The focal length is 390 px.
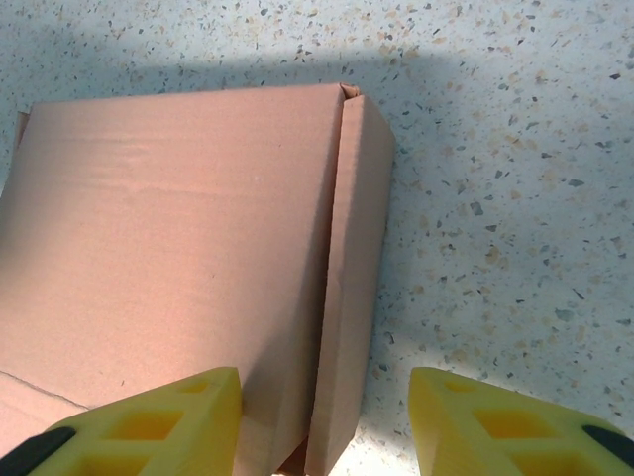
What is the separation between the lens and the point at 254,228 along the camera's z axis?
0.105 metres

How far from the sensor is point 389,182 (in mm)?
137

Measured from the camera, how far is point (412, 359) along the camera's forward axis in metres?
0.130

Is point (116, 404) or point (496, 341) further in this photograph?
point (496, 341)

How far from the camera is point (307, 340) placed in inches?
3.95

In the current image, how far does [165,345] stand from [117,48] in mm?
172

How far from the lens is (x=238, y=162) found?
0.366ft

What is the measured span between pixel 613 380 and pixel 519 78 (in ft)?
0.307

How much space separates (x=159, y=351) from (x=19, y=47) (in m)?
0.246

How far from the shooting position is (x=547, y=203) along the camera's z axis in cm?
11.7

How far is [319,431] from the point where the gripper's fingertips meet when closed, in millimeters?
17

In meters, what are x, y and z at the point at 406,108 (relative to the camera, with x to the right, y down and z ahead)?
(0.031, -0.047, 0.137)

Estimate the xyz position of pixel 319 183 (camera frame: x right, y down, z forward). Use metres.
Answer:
(0.000, -0.015, 0.100)

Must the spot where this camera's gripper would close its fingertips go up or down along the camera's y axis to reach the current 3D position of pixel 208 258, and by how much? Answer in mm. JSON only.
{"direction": "up", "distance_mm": 30}

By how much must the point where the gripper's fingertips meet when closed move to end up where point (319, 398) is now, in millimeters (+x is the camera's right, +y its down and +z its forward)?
(-1, 6, 8)

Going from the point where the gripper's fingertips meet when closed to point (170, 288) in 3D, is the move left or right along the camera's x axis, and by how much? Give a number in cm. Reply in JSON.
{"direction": "left", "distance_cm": 4.5}

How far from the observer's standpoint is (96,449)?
0.191ft

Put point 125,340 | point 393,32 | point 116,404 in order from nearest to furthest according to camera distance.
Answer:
point 116,404, point 125,340, point 393,32

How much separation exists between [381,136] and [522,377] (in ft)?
0.278

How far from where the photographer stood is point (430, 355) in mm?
128

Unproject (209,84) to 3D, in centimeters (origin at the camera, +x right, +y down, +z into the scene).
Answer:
(-4.9, -7.1, 17.5)

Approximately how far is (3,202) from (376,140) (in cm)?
15.4

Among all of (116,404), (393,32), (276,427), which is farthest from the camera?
(393,32)

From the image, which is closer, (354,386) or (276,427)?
(276,427)

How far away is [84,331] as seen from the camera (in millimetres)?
125

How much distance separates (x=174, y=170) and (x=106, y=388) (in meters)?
0.070

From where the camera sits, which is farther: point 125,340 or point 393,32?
point 393,32
